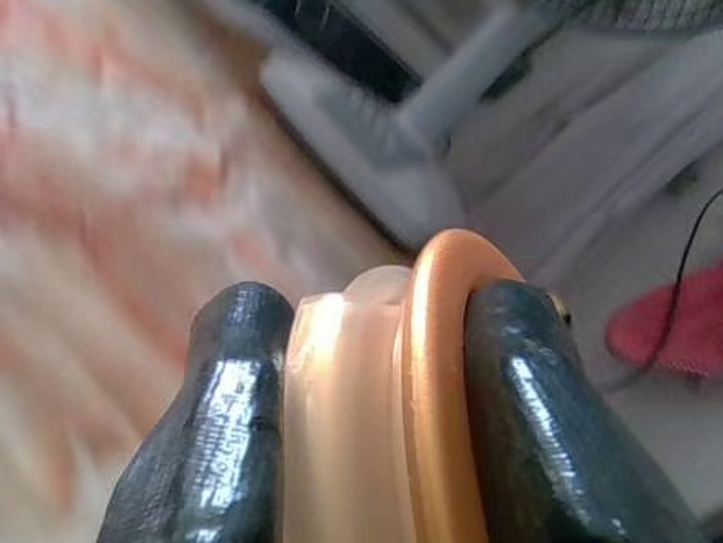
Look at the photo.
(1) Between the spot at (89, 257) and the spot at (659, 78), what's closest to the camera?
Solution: The spot at (89, 257).
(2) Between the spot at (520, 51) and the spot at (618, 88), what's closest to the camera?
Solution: The spot at (520, 51).
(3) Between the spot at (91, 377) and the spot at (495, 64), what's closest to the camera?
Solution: The spot at (91, 377).
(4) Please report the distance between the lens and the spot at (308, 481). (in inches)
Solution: 3.0 inches.
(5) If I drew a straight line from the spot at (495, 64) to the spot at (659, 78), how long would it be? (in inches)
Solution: 11.5 inches.
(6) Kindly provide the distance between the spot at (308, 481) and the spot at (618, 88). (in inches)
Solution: 36.5 inches.
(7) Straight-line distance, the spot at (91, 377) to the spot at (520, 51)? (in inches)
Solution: 23.4 inches.
